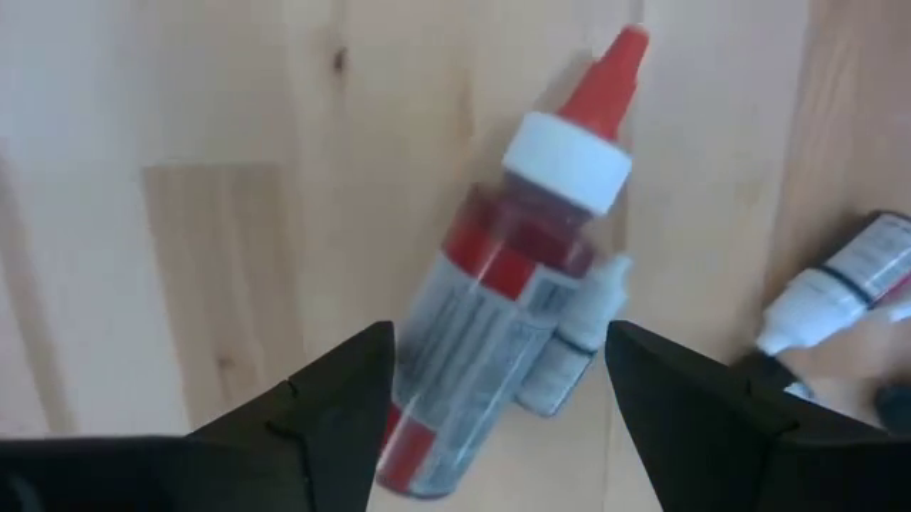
> What horizontal-and-vertical displacement aligns the gripper with the tiny dropper seen at (577, 342)?
Right 0.021 metres, down 0.008 metres
> How far away along the pointing direction is the tiny dropper seen at (577, 342) from the gripper fingertips?
0.012 metres
> my fingertips and the red food coloring bottle seen at (491, 305): how far apart?
0.010 metres
